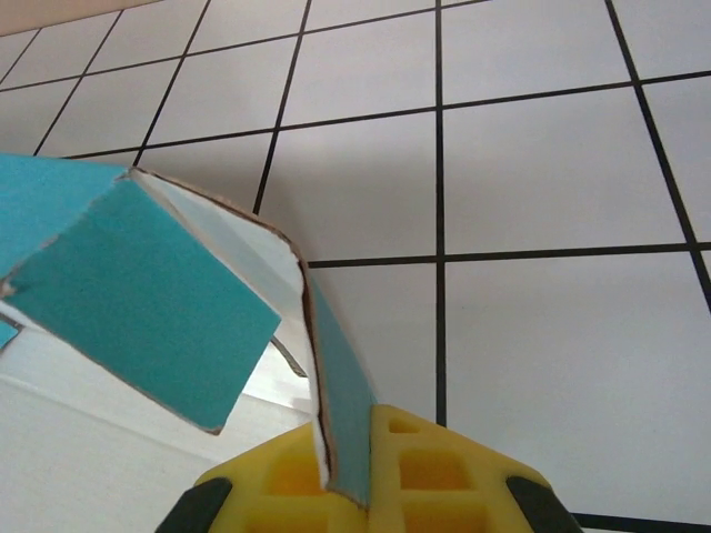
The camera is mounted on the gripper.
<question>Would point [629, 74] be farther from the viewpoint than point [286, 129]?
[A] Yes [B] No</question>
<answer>[B] No</answer>
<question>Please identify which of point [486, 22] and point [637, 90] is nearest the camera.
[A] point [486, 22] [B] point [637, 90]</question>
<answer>[B] point [637, 90]</answer>
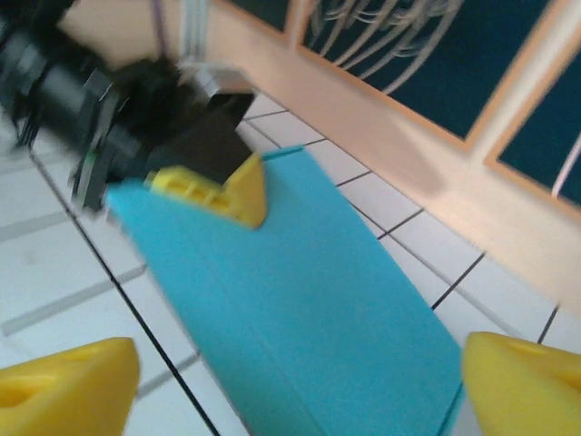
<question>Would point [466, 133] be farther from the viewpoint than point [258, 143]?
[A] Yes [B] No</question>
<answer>[B] No</answer>
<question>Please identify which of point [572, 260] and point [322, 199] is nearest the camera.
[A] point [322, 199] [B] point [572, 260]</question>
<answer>[A] point [322, 199]</answer>
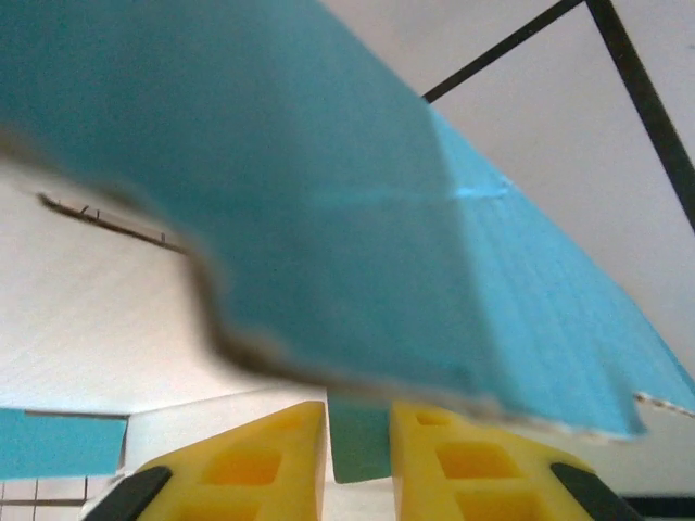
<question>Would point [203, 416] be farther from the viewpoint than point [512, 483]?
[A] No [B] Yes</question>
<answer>[B] Yes</answer>
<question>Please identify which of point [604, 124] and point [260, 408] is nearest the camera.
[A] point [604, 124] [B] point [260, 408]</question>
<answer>[A] point [604, 124]</answer>
